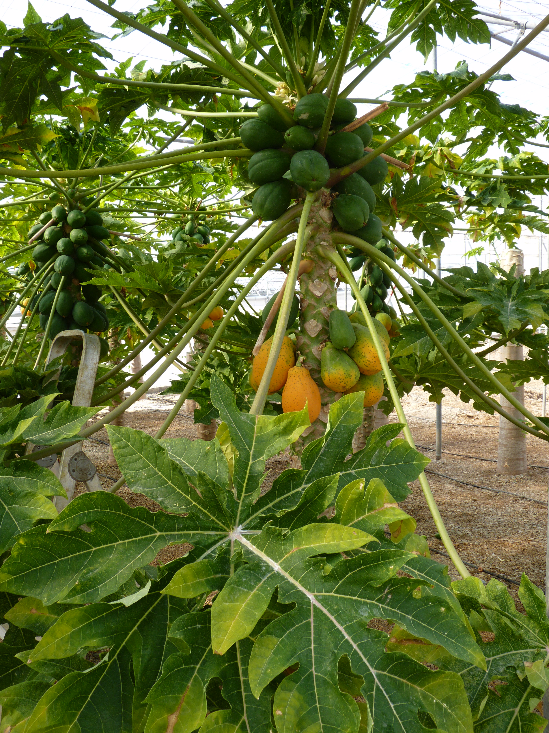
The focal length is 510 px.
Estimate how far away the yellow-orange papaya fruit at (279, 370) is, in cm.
129.9
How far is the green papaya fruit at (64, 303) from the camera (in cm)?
239.3
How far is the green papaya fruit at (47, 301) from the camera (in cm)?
247.1
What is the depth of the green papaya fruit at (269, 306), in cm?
149.8
